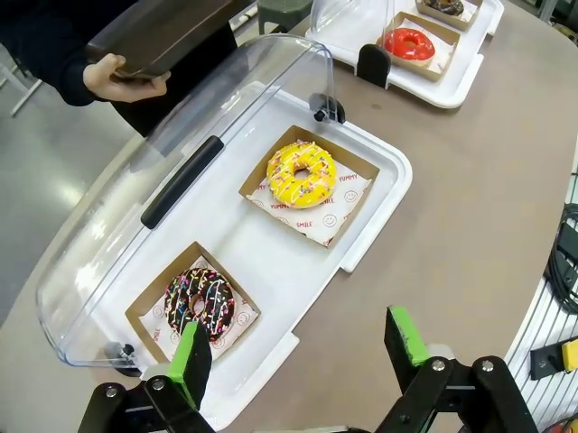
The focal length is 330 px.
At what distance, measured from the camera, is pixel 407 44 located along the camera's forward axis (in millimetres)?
490

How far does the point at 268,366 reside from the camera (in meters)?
0.358

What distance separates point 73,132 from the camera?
183.0cm

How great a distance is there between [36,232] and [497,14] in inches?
92.90

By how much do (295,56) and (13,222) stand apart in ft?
7.593

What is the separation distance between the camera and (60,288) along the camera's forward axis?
0.258m

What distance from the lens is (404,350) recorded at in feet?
0.352

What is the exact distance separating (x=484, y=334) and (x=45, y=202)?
2237 mm

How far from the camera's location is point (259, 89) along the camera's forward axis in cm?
29.6

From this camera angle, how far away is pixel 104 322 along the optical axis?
403mm

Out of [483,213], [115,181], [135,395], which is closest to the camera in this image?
[135,395]

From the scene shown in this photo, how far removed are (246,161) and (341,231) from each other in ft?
0.580

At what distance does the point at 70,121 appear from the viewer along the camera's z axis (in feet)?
6.137

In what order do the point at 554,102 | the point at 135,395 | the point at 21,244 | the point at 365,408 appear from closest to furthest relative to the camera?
the point at 135,395 < the point at 365,408 < the point at 554,102 < the point at 21,244

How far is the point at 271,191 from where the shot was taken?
428 mm

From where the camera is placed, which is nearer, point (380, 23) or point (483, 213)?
point (483, 213)

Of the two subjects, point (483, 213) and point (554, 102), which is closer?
point (483, 213)

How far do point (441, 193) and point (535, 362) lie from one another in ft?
1.243

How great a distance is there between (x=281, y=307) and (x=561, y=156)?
0.536 metres

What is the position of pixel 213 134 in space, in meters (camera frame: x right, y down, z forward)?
(-0.067, -0.077, 0.282)

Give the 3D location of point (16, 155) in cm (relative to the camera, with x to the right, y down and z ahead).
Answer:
(-211.4, -50.7, 188.3)

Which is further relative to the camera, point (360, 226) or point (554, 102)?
point (554, 102)

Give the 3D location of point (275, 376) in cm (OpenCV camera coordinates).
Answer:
(-1.6, 19.4, 37.5)
